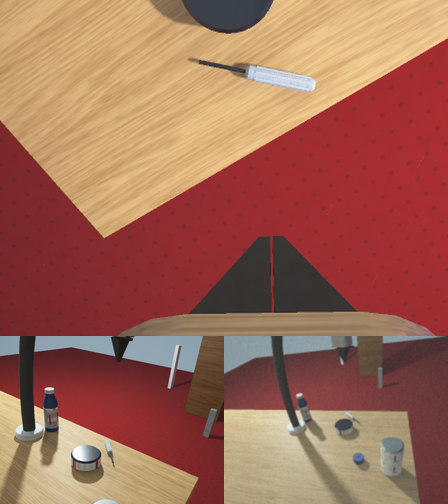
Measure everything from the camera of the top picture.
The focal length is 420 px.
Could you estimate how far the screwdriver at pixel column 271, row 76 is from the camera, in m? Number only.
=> 0.396
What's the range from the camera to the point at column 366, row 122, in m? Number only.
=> 1.130
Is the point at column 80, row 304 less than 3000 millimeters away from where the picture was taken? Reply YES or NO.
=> YES
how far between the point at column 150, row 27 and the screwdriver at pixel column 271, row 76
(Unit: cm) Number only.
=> 12.6
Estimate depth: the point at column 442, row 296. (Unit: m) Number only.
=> 1.335
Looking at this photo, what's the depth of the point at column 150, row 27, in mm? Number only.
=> 406
